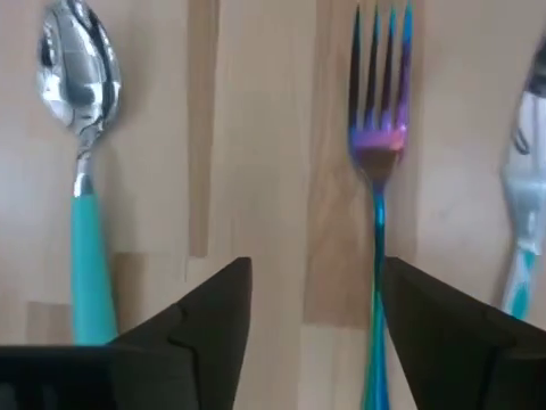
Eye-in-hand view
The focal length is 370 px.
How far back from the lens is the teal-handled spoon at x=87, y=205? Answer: Roughly 16.3 centimeters from the viewpoint.
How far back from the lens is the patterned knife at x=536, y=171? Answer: Roughly 14.7 centimeters from the viewpoint.
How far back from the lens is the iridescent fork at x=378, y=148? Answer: Roughly 15.6 centimeters from the viewpoint.
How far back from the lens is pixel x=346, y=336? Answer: Roughly 15.7 centimeters from the viewpoint.
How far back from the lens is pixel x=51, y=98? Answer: Roughly 16.8 centimeters from the viewpoint.
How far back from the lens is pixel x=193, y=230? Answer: Roughly 16.7 centimeters from the viewpoint.
